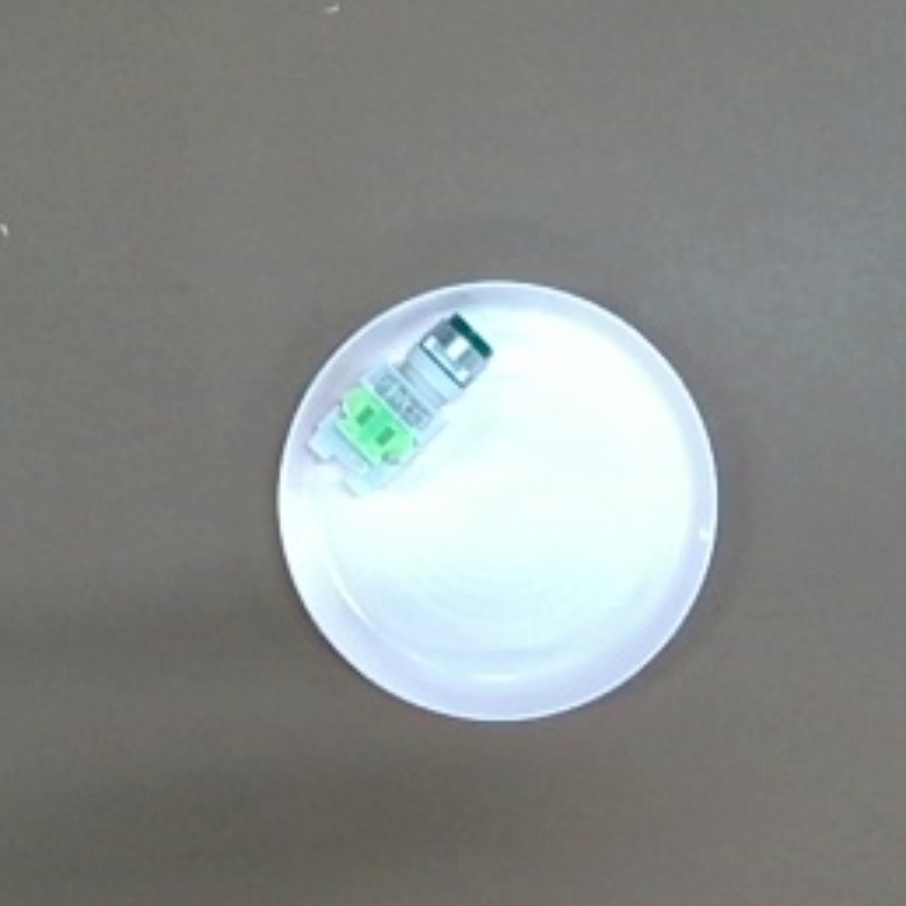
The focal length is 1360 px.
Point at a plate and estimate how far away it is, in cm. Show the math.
Pixel: (529, 564)
Edge pixels: (342, 346), (651, 655)
Span in the image = √((651 − 342)² + (655 − 346)²) = 437 px
Real span ≈ 18.3 cm
Distance from the camera = focal length × real span / span in the image = 1360 × 18.3 / 437 = 57.0 cm
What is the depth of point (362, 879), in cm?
60.2
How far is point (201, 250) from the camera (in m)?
0.572
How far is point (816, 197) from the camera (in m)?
0.569
